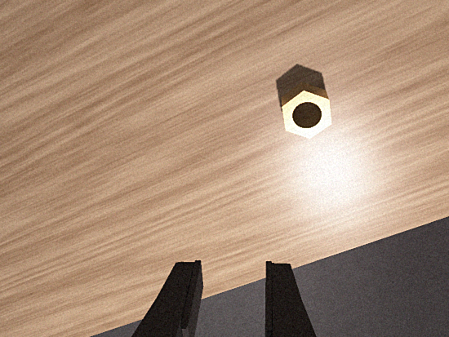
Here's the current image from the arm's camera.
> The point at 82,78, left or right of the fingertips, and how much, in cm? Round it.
It comes to 9 centimetres to the left.
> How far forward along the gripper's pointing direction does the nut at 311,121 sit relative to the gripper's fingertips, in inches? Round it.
5 inches or so.
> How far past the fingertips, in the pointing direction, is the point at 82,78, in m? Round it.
The point at 82,78 is 0.12 metres ahead.
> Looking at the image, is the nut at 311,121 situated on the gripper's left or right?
Pretty sure it's right.
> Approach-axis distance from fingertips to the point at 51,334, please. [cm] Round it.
12 centimetres forward.
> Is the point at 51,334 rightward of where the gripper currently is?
No.
